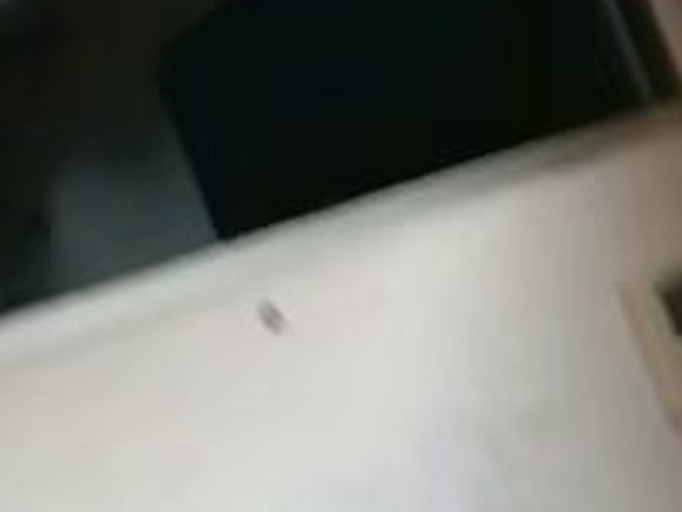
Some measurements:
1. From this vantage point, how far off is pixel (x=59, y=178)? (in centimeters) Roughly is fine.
80 cm
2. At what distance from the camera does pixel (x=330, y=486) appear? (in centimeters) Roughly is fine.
82 cm
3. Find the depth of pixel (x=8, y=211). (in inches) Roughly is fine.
30 in
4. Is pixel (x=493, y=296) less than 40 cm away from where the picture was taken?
no
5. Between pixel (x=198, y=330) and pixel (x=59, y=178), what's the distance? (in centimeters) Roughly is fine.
15 cm
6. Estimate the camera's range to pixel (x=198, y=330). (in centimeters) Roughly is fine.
79 cm
